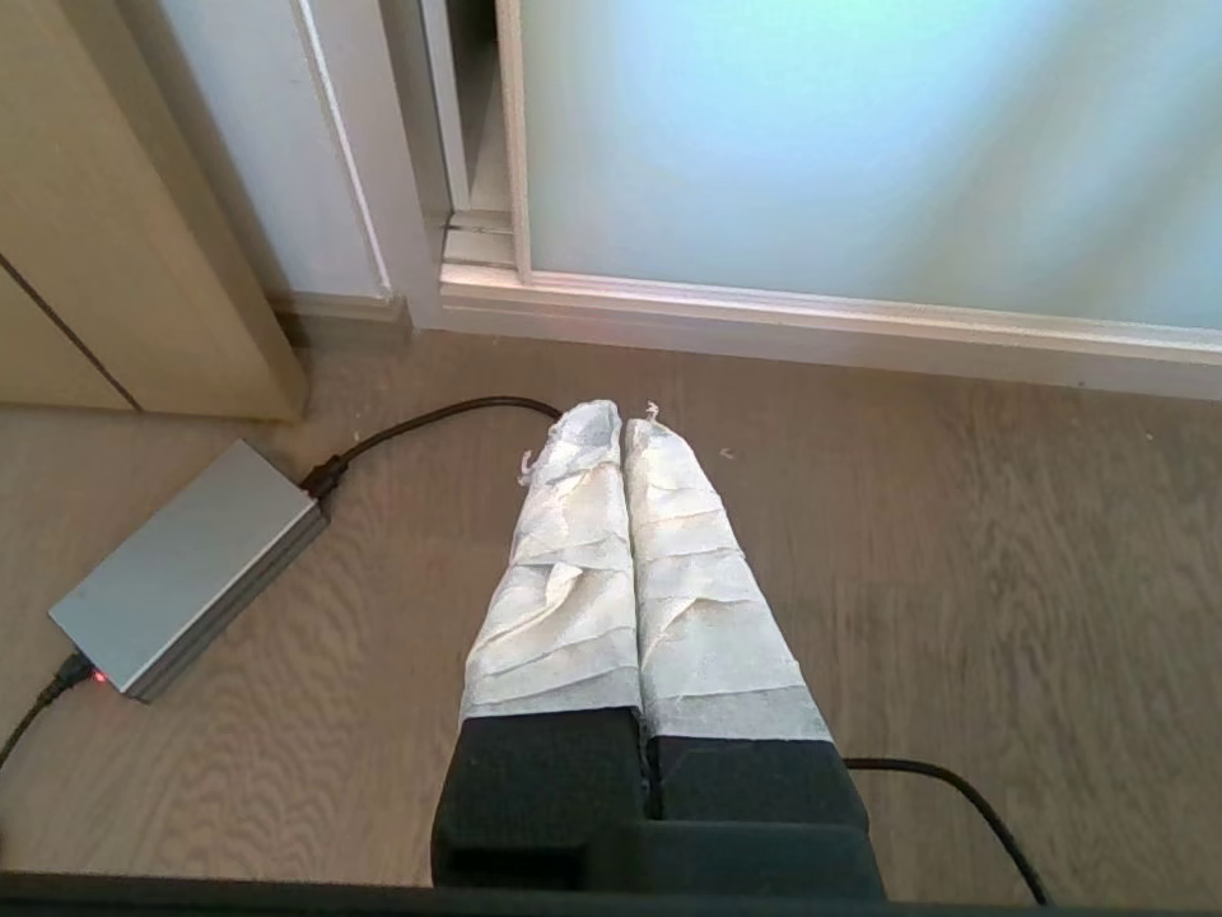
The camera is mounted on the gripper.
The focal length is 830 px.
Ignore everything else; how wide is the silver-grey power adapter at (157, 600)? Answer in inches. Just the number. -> 4
